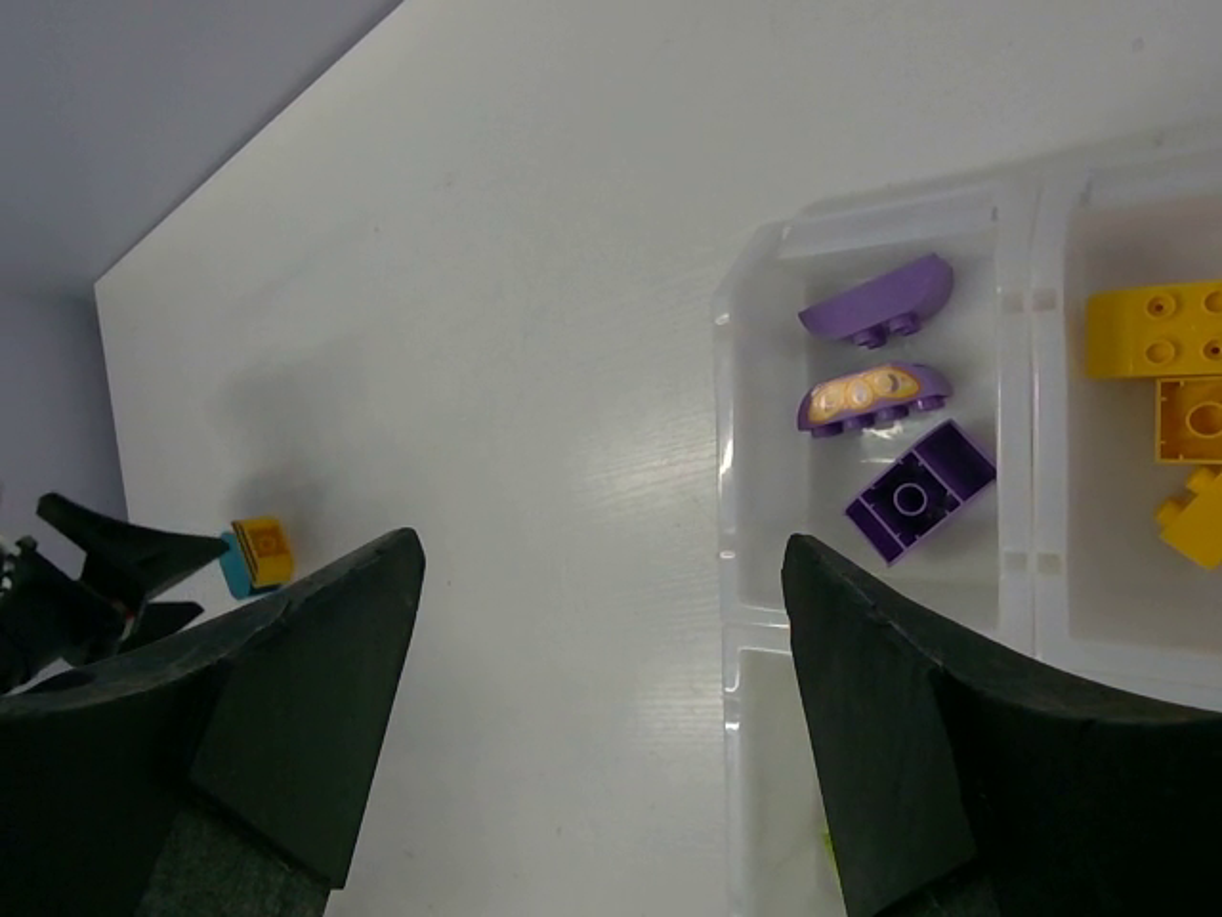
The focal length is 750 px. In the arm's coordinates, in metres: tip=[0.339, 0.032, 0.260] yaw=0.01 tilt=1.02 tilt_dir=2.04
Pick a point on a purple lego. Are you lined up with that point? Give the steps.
Purple lego: pixel (898, 300)
Where the gripper would land if it went straight down: (899, 498)
Offset right in the picture ≈ -0.002 m
Offset up in the picture ≈ 0.083 m
Picture right, in the arm's axes = (cos(yaw), sin(yaw)) = (cos(0.01), sin(0.01)) = (1.000, 0.010)
Picture up, in the arm's axes = (-sin(yaw), cos(yaw)) = (-0.010, 1.000)
Move = offset right · picture right + offset up · picture up = -0.002 · (1.000, 0.010) + 0.083 · (-0.010, 1.000) = (-0.003, 0.083) m
New position = tip + move = (0.339, 0.032) + (-0.003, 0.083) = (0.336, 0.115) m
Distance to move = √((-0.003)² + 0.083²) = 0.083 m
Lined up (within 0.02 m)? 0.083 ≥ 0.02, so no
